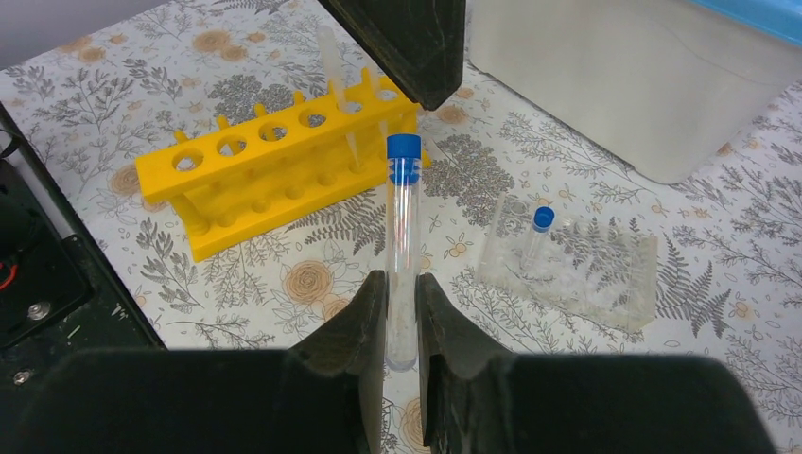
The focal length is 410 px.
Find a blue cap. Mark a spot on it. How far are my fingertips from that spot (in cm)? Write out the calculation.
Where the fingertips would meet: at (402, 282), depth ≈ 14.9 cm
Blue cap: at (405, 144), depth ≈ 14.2 cm
Ahead = object depth - fingertip depth = 14.2 - 14.9 = -0.7 cm
Right of the fingertips ≈ 0.1 cm
Down from the fingertips ≈ -4.9 cm
Distance = sqrt(ahead^2 + right^2 + down^2) = sqrt((-0.7)^2 + 0.1^2 + (-4.9)^2) = 5.0 cm
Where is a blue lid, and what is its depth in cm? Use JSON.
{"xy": [777, 24], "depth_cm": 24.6}
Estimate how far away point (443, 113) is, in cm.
44.8
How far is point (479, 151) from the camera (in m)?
0.421
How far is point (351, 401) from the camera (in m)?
0.053
